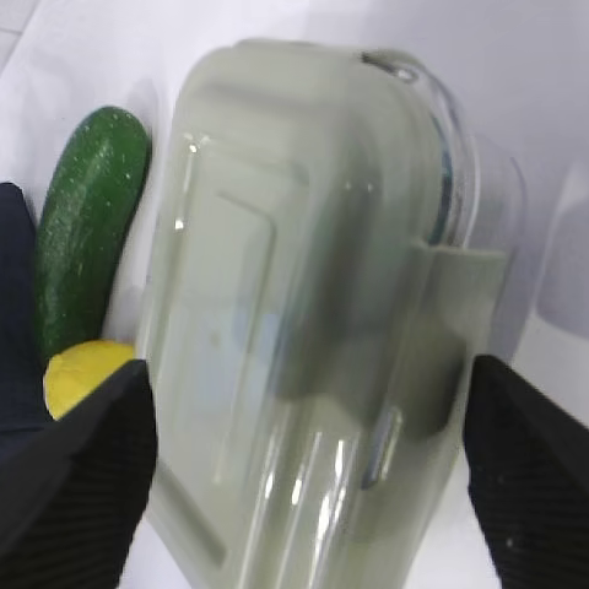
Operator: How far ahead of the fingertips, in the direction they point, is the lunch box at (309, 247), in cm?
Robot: Roughly 0.7 centimeters ahead of the tips.
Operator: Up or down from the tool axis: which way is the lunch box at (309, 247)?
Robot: Shift up.
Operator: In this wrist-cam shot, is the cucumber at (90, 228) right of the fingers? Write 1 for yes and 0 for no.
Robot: 0
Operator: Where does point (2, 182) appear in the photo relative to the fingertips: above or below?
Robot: Point (2, 182) appears above the fingertips in the photo.
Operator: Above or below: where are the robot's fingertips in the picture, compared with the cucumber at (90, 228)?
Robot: In the picture, the robot's fingertips are below the cucumber at (90, 228).
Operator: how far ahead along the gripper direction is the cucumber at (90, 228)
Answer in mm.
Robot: Estimated 195 millimeters.
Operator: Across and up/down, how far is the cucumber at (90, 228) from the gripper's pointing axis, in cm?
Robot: It's 10.7 centimeters to the left and 3.5 centimeters down.
